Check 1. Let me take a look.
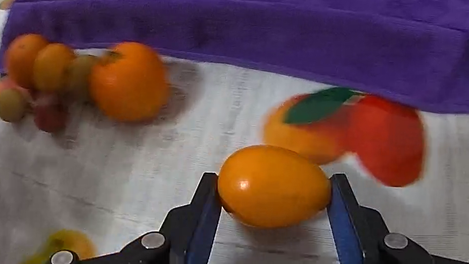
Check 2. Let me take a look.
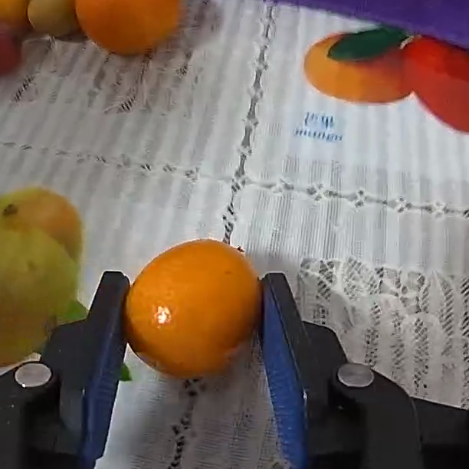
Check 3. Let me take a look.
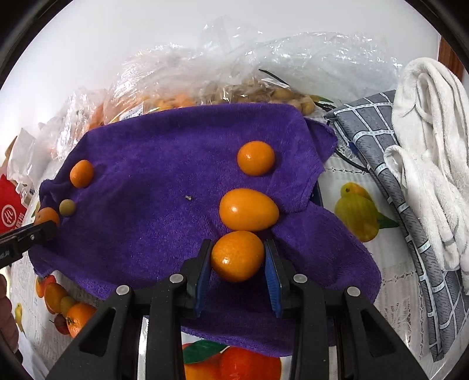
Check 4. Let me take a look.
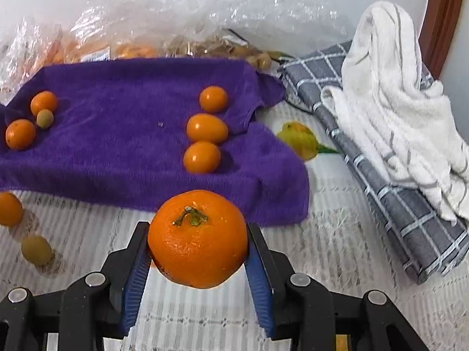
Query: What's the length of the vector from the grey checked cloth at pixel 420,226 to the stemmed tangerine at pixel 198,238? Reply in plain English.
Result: That's roughly 21.7 centimeters.
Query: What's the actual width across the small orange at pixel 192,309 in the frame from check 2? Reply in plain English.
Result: Looks like 2.9 centimeters.
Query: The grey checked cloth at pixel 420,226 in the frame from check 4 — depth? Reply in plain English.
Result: 17.0 centimeters or so.
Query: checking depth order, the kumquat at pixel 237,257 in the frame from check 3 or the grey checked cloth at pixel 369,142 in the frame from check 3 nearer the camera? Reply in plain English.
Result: The kumquat is nearer.
